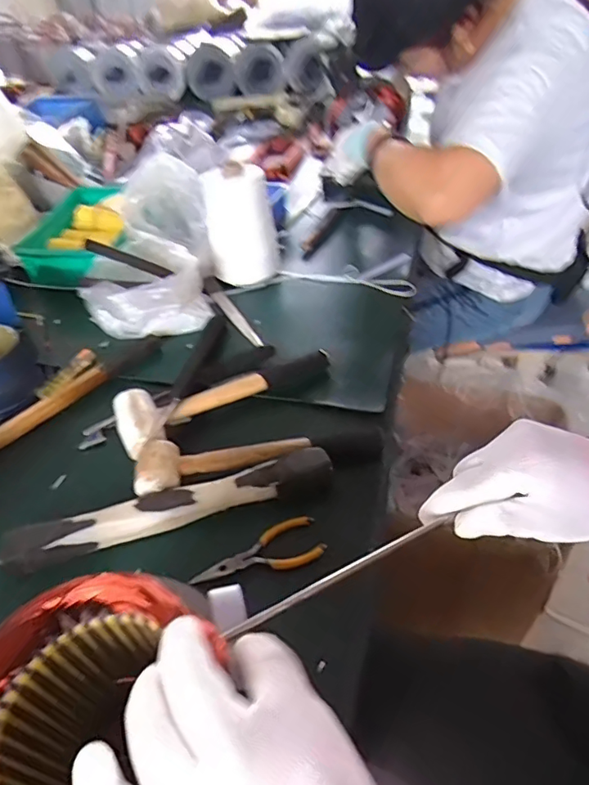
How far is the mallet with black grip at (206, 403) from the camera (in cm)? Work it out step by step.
Edge pixels: (120, 439), (324, 351)
True span across the line of sight: about 26.5 cm
Span in pixels = sqrt((324 - 120)^2 + (439 - 351)^2) = 222 px
Focal length: about 520 px
Distance from the camera = focal length * true span / span in pixels = 520 * 26.5 / 222 = 62.1 cm
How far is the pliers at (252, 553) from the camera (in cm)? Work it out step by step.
Edge pixels: (188, 582), (313, 521)
True span across the line of sight: about 12.9 cm
Span in pixels = sqrt((313 - 188)^2 + (582 - 521)^2) = 139 px
Distance from the camera = focal length * true span / span in pixels = 520 * 12.9 / 139 = 48.3 cm
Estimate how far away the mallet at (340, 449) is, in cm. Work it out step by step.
Edge pixels: (135, 469), (379, 432)
True span across the line of sight: about 25.9 cm
Span in pixels = sqrt((379 - 135)^2 + (469 - 432)^2) = 247 px
Distance from the camera = focal length * true span / span in pixels = 520 * 25.9 / 247 = 54.5 cm
